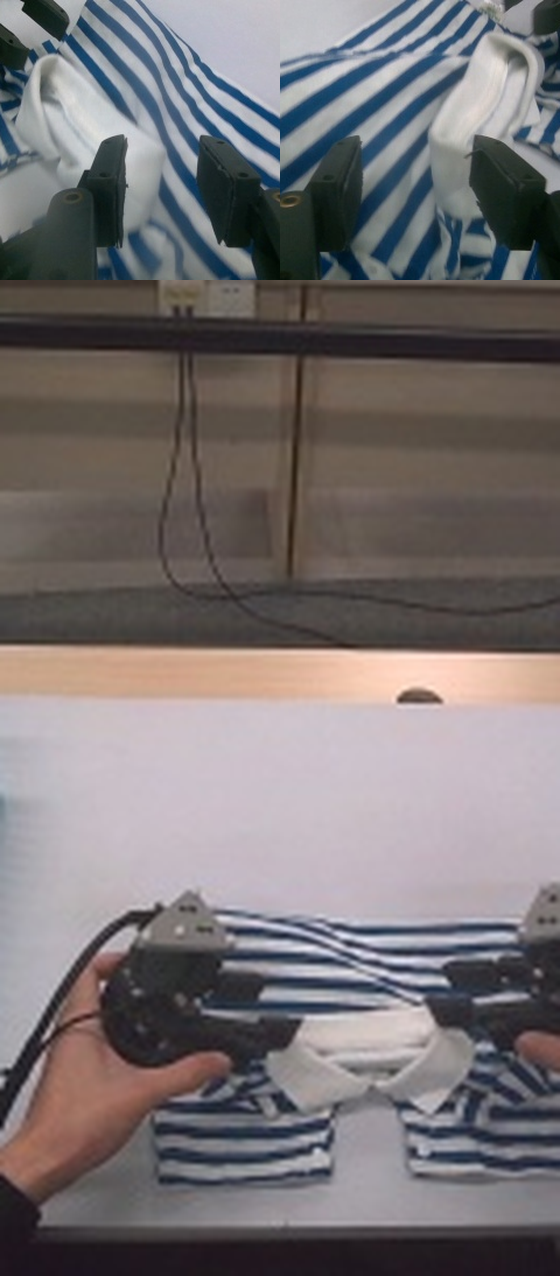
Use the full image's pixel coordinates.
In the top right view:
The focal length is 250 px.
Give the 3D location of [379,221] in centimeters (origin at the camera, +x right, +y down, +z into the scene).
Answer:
(-2.1, 4.2, 13.0)

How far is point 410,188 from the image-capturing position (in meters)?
0.144

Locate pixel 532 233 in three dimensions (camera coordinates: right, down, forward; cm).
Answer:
(3.1, 2.6, 7.4)

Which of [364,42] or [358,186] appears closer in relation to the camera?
[358,186]

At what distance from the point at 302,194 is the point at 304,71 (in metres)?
0.074

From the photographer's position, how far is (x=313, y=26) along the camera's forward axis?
0.200 meters

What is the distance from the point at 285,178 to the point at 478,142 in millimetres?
80

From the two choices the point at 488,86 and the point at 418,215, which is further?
the point at 488,86

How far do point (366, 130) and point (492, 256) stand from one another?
0.094 m

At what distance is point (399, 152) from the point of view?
0.474 ft

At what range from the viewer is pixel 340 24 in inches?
8.29

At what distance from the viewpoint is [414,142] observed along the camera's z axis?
0.154m

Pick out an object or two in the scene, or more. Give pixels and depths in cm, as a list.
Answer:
- collar [488,98]: 16.7 cm

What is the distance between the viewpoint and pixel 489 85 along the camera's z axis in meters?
0.171

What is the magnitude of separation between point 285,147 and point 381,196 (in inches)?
2.15

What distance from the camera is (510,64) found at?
0.181 metres

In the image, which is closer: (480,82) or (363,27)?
(480,82)

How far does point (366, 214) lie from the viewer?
126 millimetres
